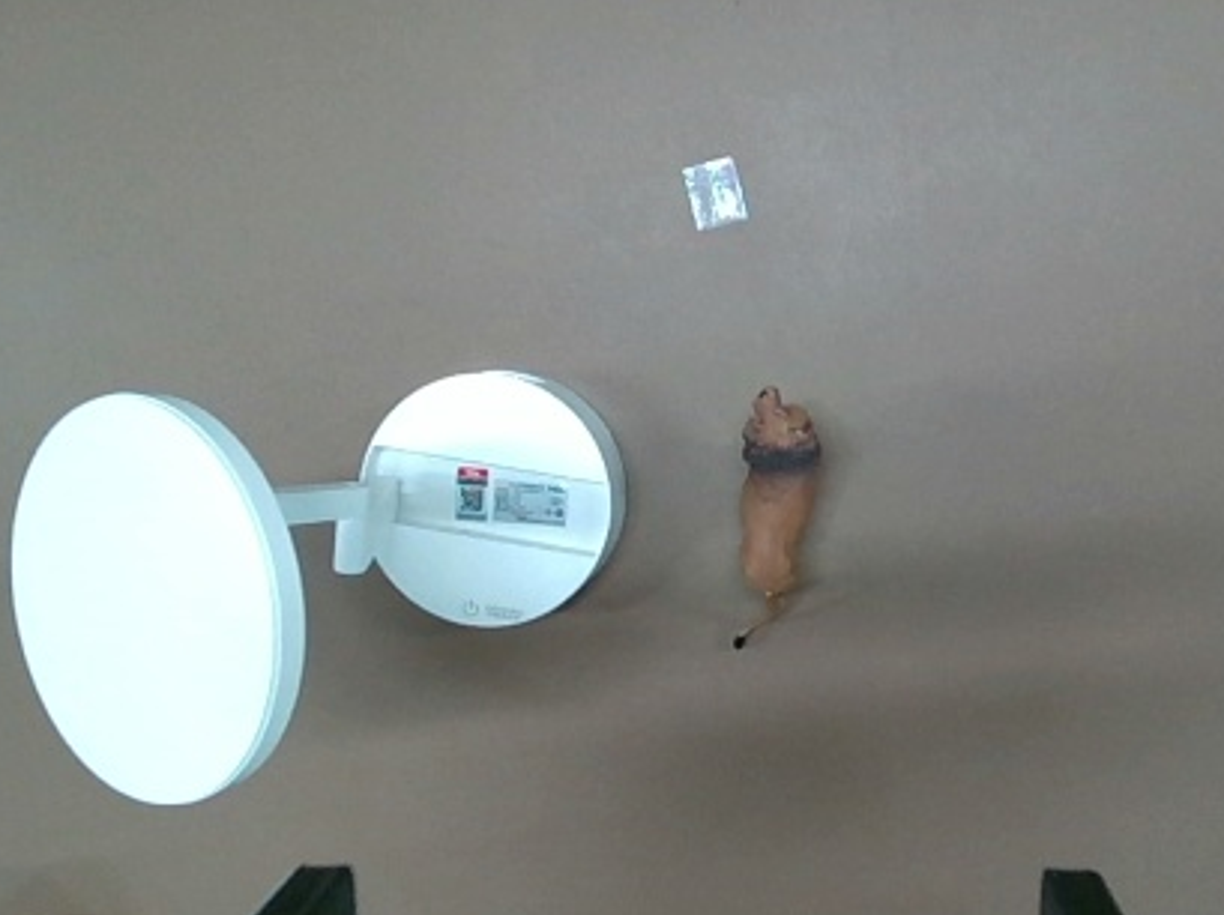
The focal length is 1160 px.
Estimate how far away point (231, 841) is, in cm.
59.4
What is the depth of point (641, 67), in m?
0.540
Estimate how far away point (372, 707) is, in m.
0.581
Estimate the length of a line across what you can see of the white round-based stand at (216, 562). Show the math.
Real span ≈ 23.4 cm
Endpoints: (28, 665), (546, 383)
Apparent span = √((546 − 28)² + (665 − 383)²) = 590 px
